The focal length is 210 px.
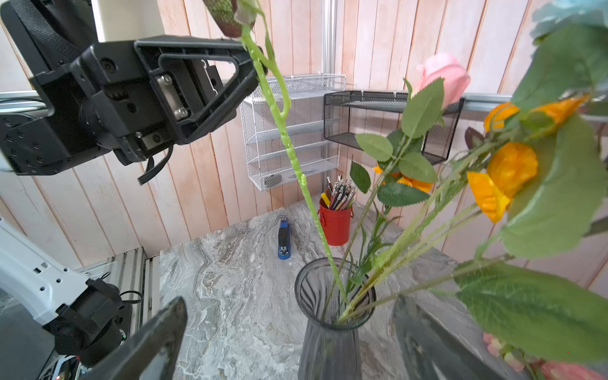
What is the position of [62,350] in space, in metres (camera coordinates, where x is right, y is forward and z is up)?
(-0.369, 0.341, -0.246)

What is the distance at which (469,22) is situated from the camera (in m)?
0.45

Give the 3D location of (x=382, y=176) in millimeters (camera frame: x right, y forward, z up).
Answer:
(115, 267, 12)

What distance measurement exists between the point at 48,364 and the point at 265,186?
1.900 feet

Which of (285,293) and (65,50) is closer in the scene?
(65,50)

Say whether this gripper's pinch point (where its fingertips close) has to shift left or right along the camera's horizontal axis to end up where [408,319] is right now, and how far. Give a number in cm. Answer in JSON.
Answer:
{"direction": "right", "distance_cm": 4.6}

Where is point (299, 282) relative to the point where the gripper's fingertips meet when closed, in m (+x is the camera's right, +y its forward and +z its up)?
(0.010, 0.188, -0.068)

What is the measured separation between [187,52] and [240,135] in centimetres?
60.7

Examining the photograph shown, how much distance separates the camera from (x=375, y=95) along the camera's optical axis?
0.62 m

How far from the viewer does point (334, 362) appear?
0.939 ft

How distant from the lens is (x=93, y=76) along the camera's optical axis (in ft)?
0.42

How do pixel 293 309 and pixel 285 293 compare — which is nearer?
pixel 293 309

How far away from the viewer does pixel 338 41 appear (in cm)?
74.9

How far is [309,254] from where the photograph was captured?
24.34 inches

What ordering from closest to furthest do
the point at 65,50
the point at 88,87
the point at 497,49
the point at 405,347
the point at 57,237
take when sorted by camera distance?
the point at 405,347
the point at 88,87
the point at 65,50
the point at 497,49
the point at 57,237

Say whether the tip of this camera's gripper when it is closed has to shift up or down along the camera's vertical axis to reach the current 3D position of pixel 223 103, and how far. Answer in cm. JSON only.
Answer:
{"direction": "up", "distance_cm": 10.5}

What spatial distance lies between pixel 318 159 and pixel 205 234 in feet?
1.62

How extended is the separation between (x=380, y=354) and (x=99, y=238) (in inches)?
30.54

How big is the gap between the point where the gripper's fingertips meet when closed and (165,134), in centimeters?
14.1

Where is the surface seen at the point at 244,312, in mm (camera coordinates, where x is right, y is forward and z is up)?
(-104, 476, -262)

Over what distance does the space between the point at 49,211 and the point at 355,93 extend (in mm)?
903

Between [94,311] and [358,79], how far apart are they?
848 mm

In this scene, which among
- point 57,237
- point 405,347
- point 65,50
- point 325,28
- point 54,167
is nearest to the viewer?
point 405,347

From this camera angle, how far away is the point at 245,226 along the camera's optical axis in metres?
0.75

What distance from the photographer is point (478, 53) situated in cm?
45.3

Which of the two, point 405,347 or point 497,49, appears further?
point 497,49

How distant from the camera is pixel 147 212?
66.2 cm
